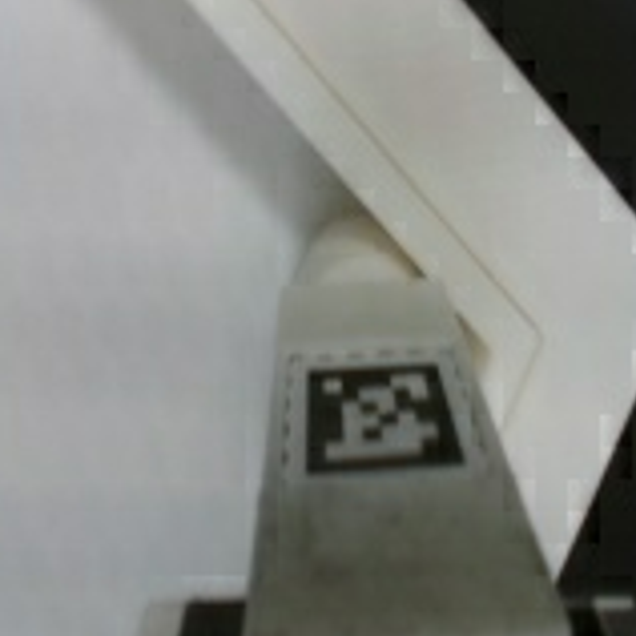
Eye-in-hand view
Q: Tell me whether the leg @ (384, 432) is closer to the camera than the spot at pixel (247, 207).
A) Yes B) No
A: A) Yes
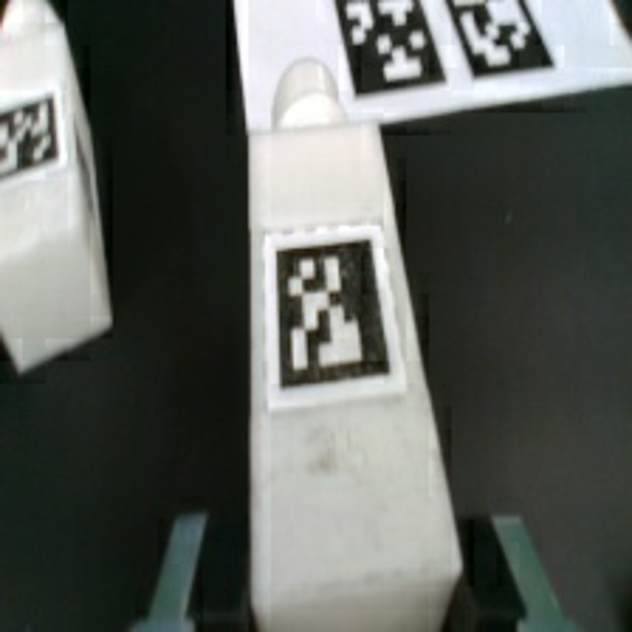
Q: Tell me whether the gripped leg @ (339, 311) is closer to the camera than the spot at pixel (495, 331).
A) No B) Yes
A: B) Yes
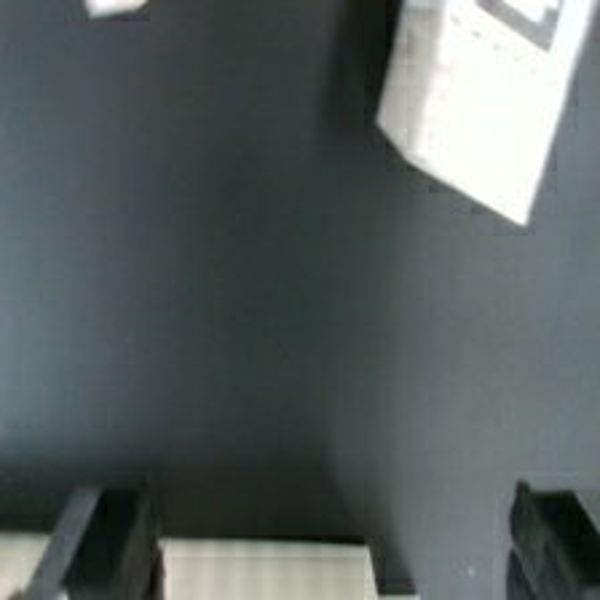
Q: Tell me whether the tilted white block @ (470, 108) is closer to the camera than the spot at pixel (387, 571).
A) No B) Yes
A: B) Yes
